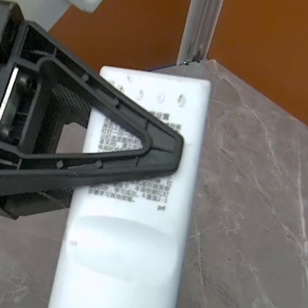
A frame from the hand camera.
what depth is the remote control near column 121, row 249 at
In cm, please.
15.6 cm
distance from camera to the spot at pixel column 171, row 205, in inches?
6.4 in
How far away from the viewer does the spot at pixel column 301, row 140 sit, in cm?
67.9 cm
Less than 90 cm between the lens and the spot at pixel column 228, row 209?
Yes
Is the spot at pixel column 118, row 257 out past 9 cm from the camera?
Yes
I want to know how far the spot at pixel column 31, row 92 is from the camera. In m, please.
0.159 m
